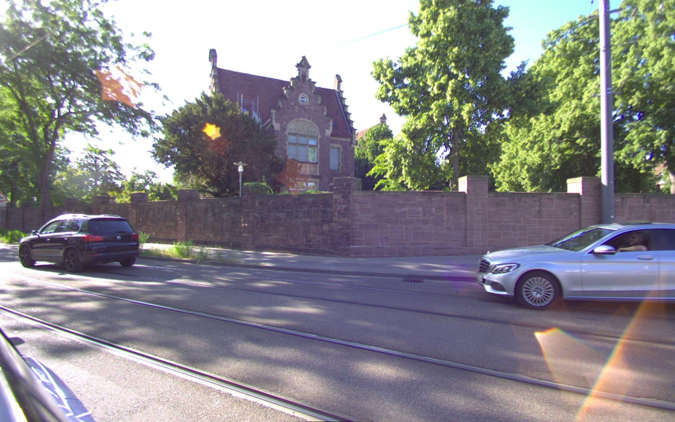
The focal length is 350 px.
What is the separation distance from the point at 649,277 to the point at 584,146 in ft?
97.1

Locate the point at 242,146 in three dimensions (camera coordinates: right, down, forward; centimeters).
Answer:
(-551, -376, 2152)

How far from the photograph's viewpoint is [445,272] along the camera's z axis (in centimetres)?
920

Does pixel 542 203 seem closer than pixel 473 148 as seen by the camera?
Yes

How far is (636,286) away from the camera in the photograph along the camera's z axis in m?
5.53

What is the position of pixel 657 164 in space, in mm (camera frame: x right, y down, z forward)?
(21253, -2870, 22912)

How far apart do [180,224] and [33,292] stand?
10761 millimetres

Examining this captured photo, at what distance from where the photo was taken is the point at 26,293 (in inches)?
277

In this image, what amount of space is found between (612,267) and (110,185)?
2037 inches

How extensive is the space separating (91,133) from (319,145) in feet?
67.4

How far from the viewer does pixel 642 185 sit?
31.0 metres

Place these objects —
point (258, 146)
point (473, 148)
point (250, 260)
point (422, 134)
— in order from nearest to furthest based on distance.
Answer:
point (250, 260)
point (422, 134)
point (473, 148)
point (258, 146)

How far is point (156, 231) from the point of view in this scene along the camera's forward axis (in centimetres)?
1911

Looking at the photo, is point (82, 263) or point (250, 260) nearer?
point (82, 263)

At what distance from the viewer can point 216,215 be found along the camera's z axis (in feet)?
53.5

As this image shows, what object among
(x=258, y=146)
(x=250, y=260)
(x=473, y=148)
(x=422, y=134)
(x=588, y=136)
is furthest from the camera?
(x=588, y=136)

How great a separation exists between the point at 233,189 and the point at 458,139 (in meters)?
14.8

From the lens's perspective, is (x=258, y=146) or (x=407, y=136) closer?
(x=407, y=136)

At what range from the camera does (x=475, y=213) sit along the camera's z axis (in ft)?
39.9

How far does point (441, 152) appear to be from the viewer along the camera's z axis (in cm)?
2022

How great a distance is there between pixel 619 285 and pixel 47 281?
11796mm

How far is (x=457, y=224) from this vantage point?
40.1 ft

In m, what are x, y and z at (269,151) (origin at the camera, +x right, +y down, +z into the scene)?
(-4.26, -3.90, 23.95)
